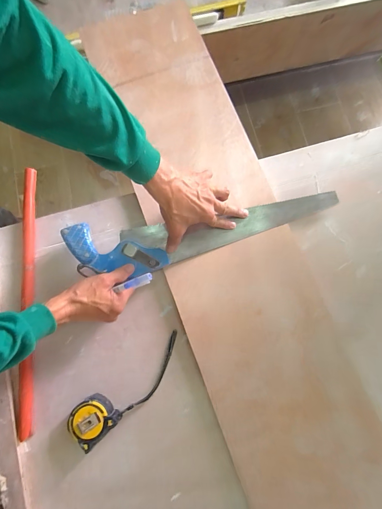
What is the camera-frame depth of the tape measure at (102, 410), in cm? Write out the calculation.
Edges: (68, 430), (177, 334)
Real size across the line of sight ≈ 23.8 cm
Size in the image = √((177 - 68)² + (430 - 334)²) = 145 px
Focal length ≈ 280 px
Distance from the camera = focal length × real size / size in the image = 280 × 23.8 / 145 = 46.0 cm
